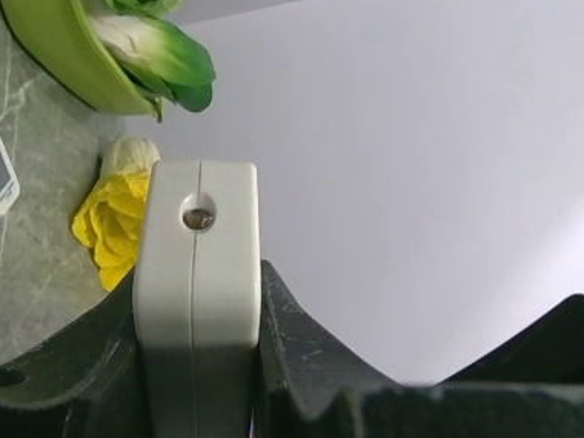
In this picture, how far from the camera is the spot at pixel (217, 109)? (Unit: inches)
37.8 in
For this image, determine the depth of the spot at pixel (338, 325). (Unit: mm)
892 mm
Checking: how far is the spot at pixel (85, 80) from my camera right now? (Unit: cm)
61.8 cm
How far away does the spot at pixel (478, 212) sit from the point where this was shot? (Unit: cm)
92.7 cm
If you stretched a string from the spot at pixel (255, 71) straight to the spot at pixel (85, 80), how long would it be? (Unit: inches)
15.8 in
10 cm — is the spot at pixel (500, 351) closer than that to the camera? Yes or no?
No
